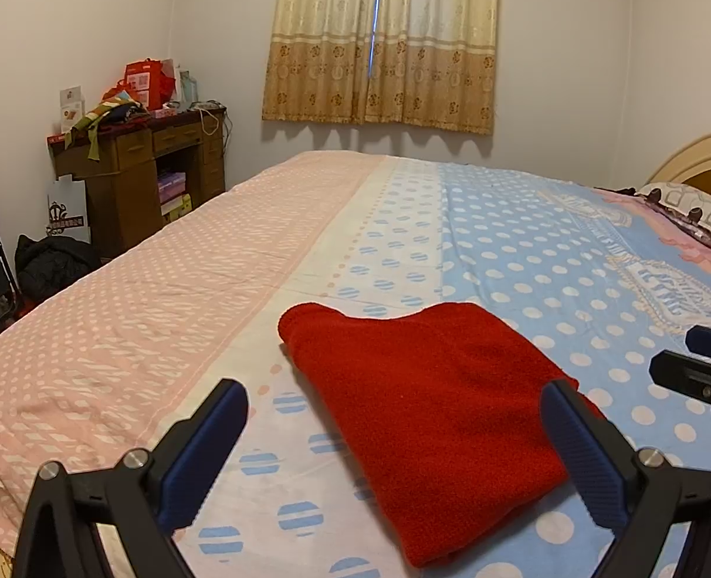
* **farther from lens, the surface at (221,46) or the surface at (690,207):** The surface at (221,46).
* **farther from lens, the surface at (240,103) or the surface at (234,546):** The surface at (240,103).
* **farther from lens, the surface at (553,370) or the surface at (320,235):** The surface at (320,235).
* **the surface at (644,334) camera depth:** 39 cm.
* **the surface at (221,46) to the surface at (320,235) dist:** 228 cm.
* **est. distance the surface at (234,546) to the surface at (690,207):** 156 cm.
